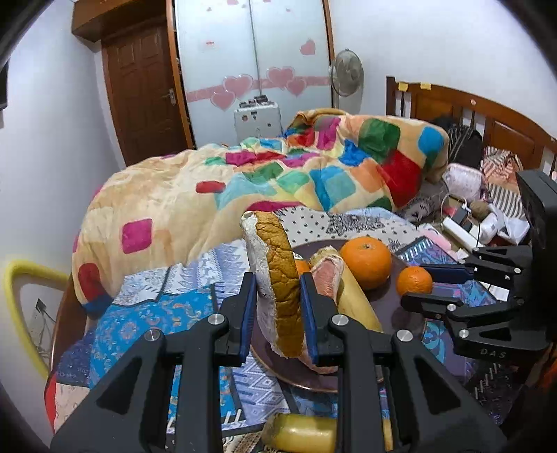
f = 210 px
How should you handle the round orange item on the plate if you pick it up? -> Grip it gently so it doesn't roll away.
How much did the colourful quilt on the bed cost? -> I can't tell its price from a photo.
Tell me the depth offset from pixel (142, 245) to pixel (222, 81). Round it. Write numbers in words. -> one hundred thirteen centimetres
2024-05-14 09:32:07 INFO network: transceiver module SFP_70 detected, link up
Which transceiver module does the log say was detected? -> SFP_70
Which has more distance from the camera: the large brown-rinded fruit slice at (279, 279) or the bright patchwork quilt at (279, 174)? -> the bright patchwork quilt
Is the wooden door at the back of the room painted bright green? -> No, it's brown.
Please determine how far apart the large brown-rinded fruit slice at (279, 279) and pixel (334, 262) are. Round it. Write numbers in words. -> eight centimetres
